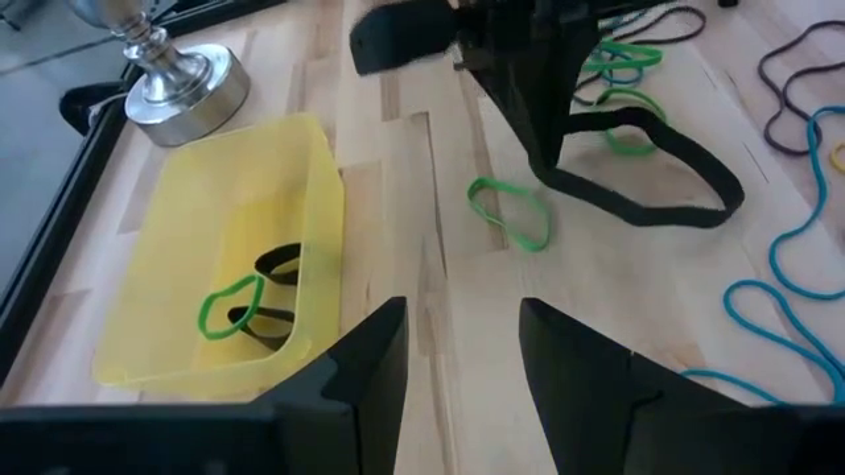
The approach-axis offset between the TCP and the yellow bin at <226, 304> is 187 millimetres.
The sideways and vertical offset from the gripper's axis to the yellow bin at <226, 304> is 161 millimetres left and 98 millimetres down.
